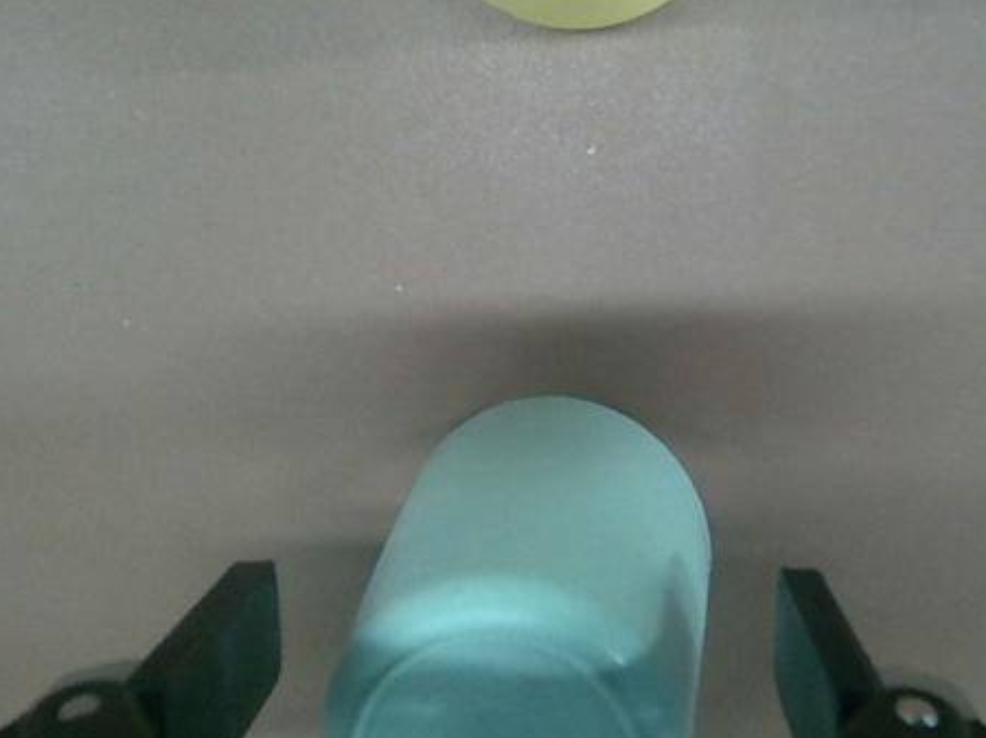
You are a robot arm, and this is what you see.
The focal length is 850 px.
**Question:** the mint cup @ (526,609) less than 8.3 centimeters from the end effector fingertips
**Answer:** yes

